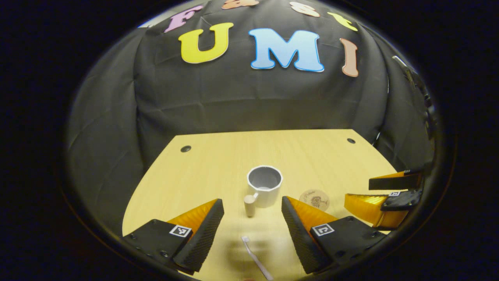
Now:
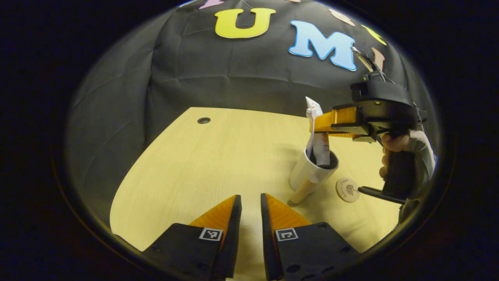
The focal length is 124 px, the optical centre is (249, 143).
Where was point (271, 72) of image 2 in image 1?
[238, 92]
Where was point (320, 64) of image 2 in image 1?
[284, 74]
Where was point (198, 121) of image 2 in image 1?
[181, 149]
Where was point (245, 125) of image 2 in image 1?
[219, 149]
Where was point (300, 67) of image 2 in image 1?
[265, 81]
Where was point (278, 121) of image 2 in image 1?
[251, 139]
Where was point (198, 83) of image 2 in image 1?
[178, 113]
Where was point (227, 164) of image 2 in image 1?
[200, 186]
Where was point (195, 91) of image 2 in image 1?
[178, 120]
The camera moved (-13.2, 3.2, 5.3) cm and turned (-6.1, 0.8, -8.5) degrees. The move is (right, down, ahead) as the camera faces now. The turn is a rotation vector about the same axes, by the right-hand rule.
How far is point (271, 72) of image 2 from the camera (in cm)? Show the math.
Match in image 1: (238, 92)
Lens distortion: too large to triangulate
Depth by eye ≈ 53.4 cm
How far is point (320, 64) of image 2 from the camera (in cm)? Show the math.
Match in image 1: (284, 74)
Lens distortion: too large to triangulate
Depth by eye ≈ 45.2 cm
